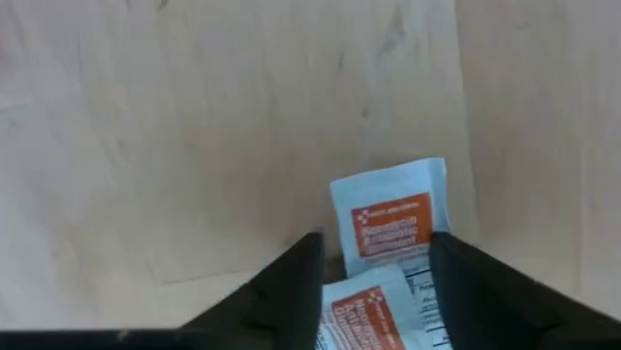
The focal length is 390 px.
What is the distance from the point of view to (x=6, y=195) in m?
0.10

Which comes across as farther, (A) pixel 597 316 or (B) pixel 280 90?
(B) pixel 280 90

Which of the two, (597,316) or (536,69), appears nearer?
(597,316)

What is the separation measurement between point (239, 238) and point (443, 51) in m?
0.07

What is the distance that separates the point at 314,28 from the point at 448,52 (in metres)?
0.03

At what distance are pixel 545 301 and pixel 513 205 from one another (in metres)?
0.04

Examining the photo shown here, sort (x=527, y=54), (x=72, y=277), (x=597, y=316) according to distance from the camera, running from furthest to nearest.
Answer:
(x=72, y=277) → (x=527, y=54) → (x=597, y=316)

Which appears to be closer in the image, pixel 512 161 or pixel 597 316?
pixel 597 316

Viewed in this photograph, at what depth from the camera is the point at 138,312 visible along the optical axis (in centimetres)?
10.8

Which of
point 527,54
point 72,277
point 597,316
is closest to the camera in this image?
point 597,316

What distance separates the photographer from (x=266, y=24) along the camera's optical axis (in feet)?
0.28

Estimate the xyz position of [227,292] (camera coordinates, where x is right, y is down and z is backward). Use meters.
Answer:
(-0.022, 0.031, -0.105)

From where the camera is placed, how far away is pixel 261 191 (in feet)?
0.32

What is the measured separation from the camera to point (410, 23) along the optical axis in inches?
3.32

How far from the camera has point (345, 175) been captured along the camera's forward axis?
0.10m

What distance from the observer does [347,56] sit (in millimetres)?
87

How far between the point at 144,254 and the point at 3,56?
0.177 ft

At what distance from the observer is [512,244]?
0.320 ft

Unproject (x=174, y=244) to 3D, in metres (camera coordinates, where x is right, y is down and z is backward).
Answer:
(-0.034, 0.018, -0.101)

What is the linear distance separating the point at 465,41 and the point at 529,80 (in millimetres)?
18

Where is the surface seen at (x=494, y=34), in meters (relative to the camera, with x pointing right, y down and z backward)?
(0.041, -0.031, -0.084)

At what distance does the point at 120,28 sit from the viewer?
0.09 metres
